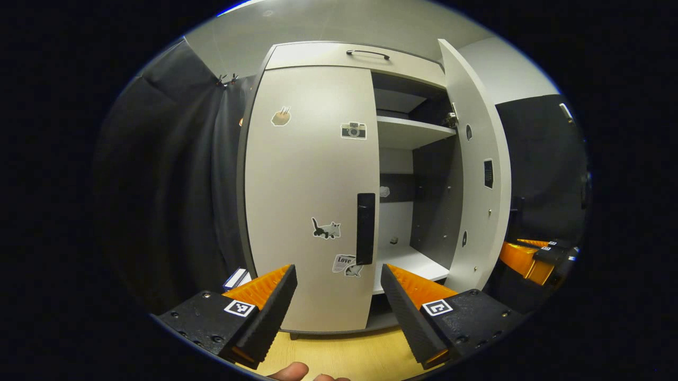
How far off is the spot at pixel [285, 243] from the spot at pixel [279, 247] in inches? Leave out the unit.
0.6
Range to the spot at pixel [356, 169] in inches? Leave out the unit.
11.3
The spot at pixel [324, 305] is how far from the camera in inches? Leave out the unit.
12.0
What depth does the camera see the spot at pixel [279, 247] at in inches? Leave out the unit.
11.1
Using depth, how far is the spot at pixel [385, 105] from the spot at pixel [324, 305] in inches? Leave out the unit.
27.9
